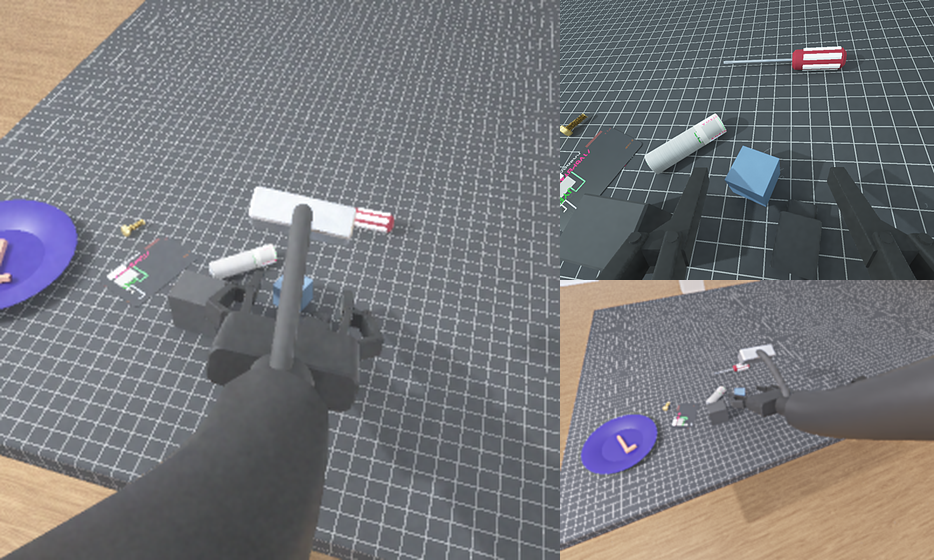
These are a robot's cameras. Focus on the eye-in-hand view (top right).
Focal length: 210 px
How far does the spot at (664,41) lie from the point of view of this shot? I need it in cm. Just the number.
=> 27.0
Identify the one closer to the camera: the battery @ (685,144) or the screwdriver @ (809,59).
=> battery
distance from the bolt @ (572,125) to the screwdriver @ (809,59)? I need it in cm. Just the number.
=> 23.8
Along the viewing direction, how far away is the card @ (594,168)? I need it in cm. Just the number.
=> 18.2
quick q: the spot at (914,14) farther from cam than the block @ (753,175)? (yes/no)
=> yes
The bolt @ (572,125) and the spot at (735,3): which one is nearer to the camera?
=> bolt @ (572,125)
